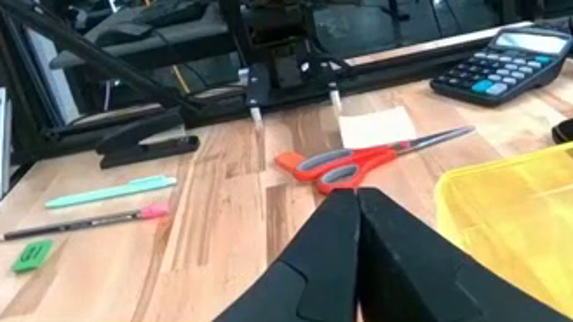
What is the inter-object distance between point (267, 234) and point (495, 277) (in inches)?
16.44

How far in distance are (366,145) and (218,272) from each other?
0.226 m

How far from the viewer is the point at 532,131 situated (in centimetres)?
54.8

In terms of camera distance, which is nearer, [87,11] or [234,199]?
[234,199]

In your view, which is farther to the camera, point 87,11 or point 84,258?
point 87,11

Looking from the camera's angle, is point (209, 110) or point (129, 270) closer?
point (129, 270)

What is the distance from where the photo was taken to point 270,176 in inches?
22.82

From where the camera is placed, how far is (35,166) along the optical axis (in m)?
0.753

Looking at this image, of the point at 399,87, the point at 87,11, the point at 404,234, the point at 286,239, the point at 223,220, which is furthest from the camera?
the point at 87,11

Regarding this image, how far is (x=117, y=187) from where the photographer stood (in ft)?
2.083

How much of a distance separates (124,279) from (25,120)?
389 mm

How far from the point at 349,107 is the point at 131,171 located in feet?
0.912

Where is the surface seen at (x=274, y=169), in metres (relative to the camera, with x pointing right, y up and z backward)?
(-0.012, -0.008, -0.595)

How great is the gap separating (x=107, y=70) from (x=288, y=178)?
1.066 feet

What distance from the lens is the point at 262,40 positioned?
723mm

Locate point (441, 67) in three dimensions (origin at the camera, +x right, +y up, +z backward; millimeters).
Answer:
(212, 129, -754)

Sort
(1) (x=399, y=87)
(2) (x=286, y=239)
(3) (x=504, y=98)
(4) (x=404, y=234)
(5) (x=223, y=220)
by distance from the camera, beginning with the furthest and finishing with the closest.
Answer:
(1) (x=399, y=87)
(3) (x=504, y=98)
(5) (x=223, y=220)
(2) (x=286, y=239)
(4) (x=404, y=234)

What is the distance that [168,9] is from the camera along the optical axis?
124.3 cm

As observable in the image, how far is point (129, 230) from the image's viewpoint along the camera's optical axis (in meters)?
0.538

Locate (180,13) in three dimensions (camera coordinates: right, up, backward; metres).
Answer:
(-0.224, 0.314, -1.180)

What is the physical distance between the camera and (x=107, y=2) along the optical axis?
11.780ft

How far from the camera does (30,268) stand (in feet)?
1.685
